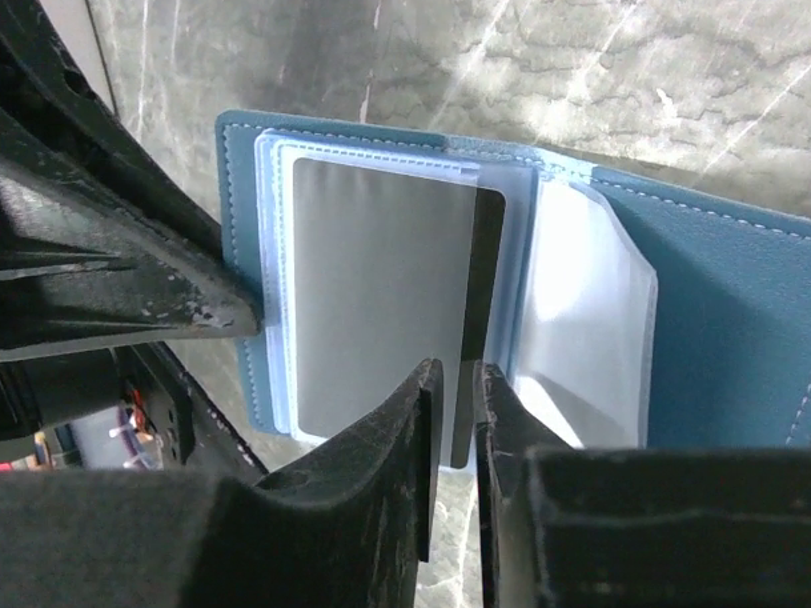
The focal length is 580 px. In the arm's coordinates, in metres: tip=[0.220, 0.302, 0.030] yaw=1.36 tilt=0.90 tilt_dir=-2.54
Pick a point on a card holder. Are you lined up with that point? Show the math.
Card holder: pixel (722, 362)
Going straight down, the gripper lands at: (513, 351)
Error right in the picture ≈ 0.060 m
Error up in the picture ≈ 0.016 m
Picture right, in the arm's axes = (cos(yaw), sin(yaw)) = (cos(1.36), sin(1.36)) = (0.209, 0.978)
Picture up, in the arm's axes = (-sin(yaw), cos(yaw)) = (-0.978, 0.209)
Move = error right × picture right + error up × picture up = 0.060 × (0.209, 0.978) + 0.016 × (-0.978, 0.209) = (-0.003, 0.062) m
Goal = tip + move = (0.220, 0.302) + (-0.003, 0.062) = (0.217, 0.364) m
Length of the move = √((-0.003)² + 0.062²) = 0.062 m
Lined up (within 0.02 m)? 0.062 ≥ 0.02, so no
